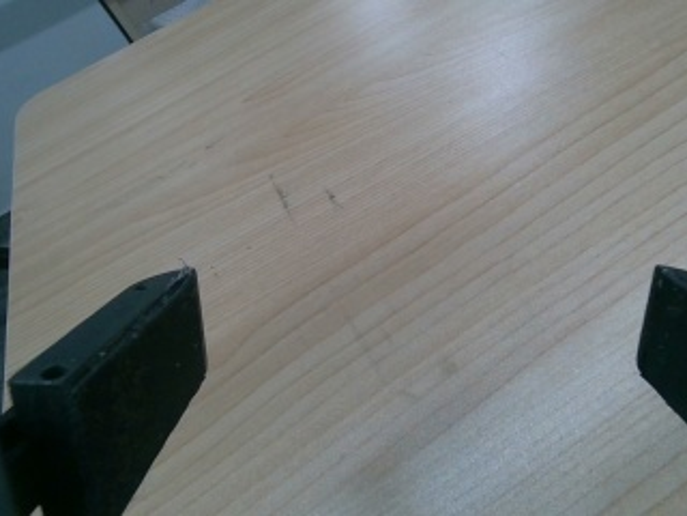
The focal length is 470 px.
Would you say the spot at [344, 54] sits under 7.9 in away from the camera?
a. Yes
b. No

b.

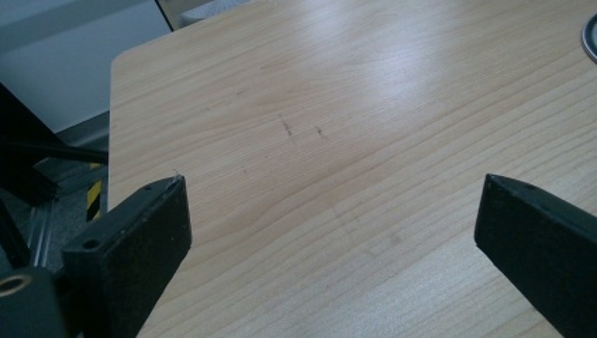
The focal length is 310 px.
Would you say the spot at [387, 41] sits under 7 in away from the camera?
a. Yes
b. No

b.

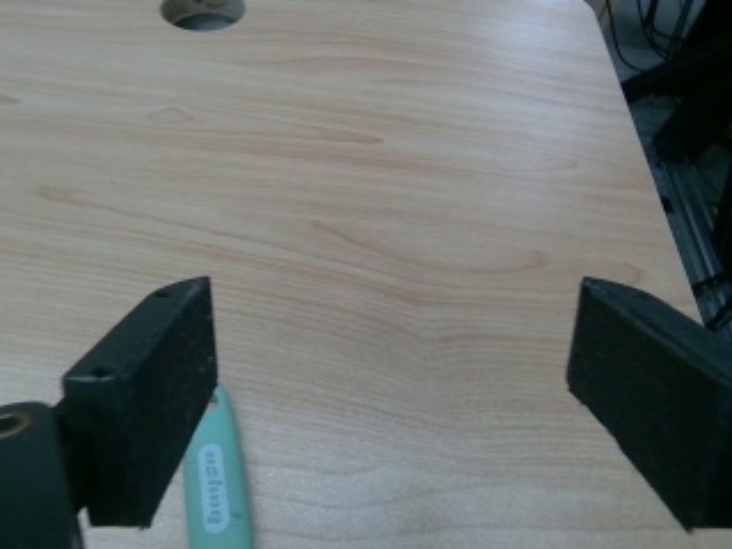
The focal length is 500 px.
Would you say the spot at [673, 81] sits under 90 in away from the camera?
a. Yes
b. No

a.

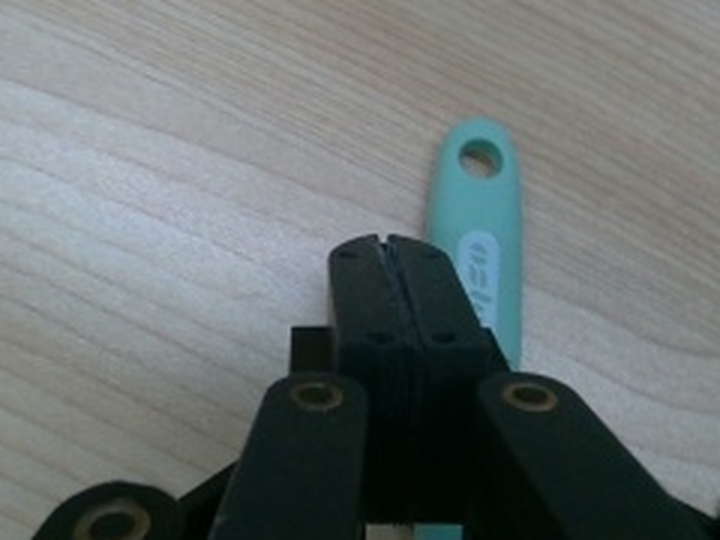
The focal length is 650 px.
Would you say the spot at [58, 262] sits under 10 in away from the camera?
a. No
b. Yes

b.

